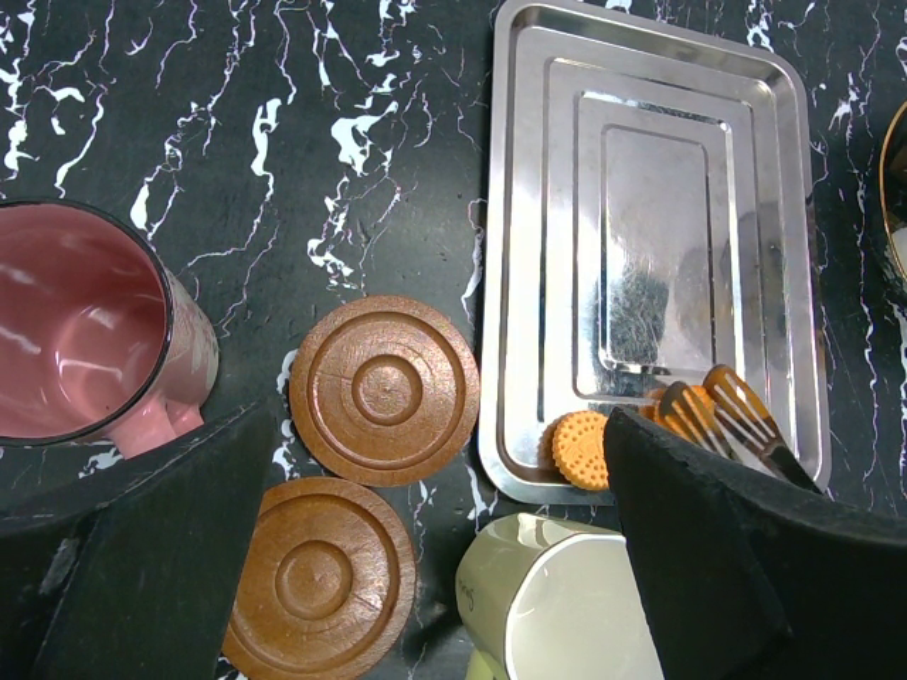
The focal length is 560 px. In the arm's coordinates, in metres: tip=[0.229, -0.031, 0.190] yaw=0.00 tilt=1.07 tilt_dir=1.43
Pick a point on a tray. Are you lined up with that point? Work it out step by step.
Tray: pixel (649, 184)
Spot straight below the gripper: (363, 429)
Offset right in the image ≈ 0.198 m
Offset up in the image ≈ 0.176 m
Image right, in the arm's axes = (cos(yaw), sin(yaw)) = (cos(0.00), sin(0.00)) = (1.000, 0.000)
Image up, in the arm's axes = (-sin(yaw), cos(yaw)) = (0.000, 1.000)
Move = offset right · image right + offset up · image up = 0.198 · (1.000, 0.000) + 0.176 · (0.000, 1.000) = (0.198, 0.176) m
Target = tip + move = (0.229, -0.031) + (0.198, 0.176) = (0.427, 0.145) m
Distance to move = √(0.198² + 0.176²) = 0.265 m
Lined up (within 0.02 m)? 0.265 ≥ 0.02, so no
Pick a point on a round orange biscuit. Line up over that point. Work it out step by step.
Round orange biscuit: pixel (577, 445)
Spot straight below the gripper: (363, 429)
Offset right in the image ≈ 0.126 m
Offset up in the image ≈ -0.008 m
Image right, in the arm's axes = (cos(yaw), sin(yaw)) = (cos(0.00), sin(0.00)) = (1.000, 0.000)
Image up, in the arm's axes = (-sin(yaw), cos(yaw)) = (0.000, 1.000)
Move = offset right · image right + offset up · image up = 0.126 · (1.000, 0.000) + (-0.008) · (0.000, 1.000) = (0.126, -0.008) m
Target = tip + move = (0.229, -0.031) + (0.126, -0.008) = (0.355, -0.039) m
Distance to move = √(0.126² + (-0.008)²) = 0.126 m
Already lined up (within 0.02 m)? 0.126 ≥ 0.02, so no
